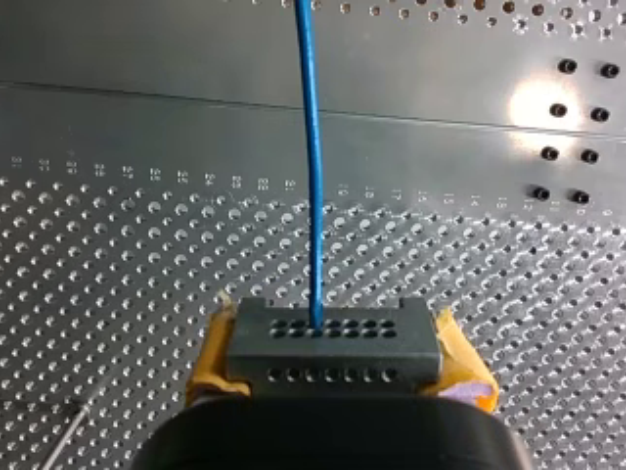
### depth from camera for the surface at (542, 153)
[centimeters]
43.0 cm.

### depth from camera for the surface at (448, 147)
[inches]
That's 17.0 in.

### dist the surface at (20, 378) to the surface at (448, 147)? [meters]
Somewhere around 0.389 m.

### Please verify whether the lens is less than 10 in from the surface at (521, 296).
No

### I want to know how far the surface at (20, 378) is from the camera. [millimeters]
Estimated at 487 mm.

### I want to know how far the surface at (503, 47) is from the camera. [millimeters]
411 mm.

